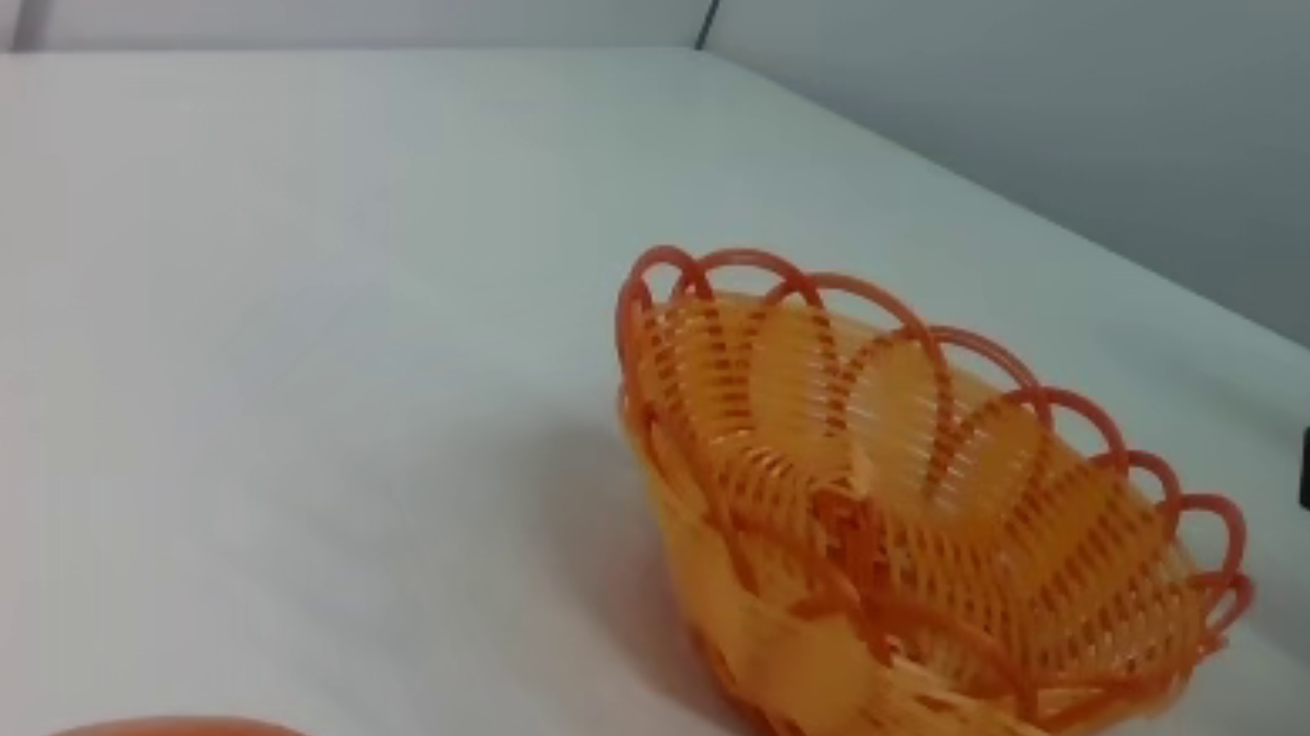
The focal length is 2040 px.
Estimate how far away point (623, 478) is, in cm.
46.0
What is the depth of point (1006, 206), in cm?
86.4
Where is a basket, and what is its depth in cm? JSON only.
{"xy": [989, 589], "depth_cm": 45.7}
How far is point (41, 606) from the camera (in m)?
0.331
